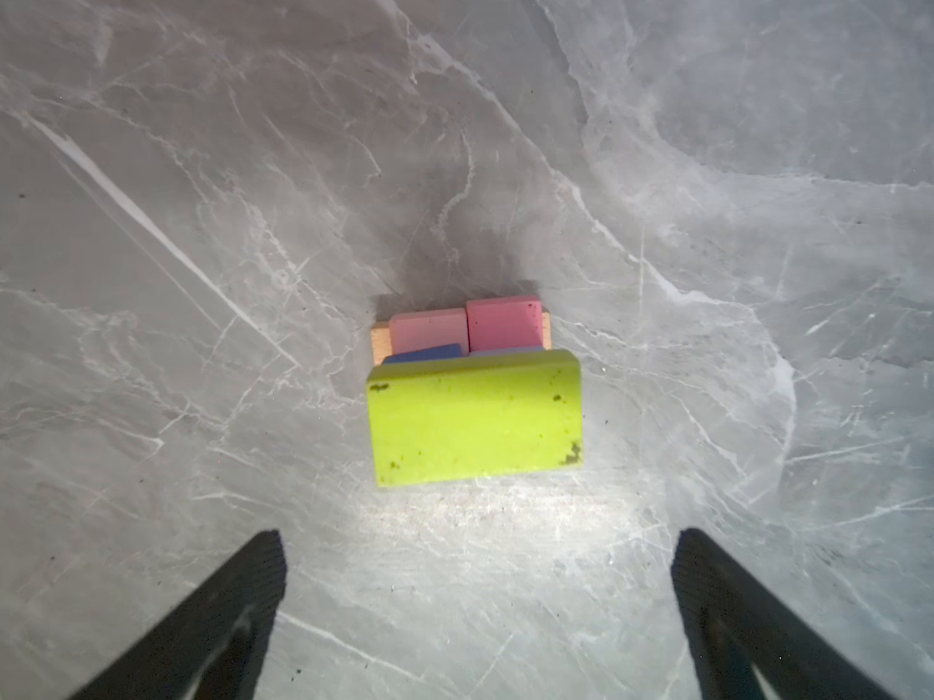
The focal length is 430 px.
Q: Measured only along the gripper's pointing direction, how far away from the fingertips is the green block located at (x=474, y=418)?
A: 1.3 in from the fingertips.
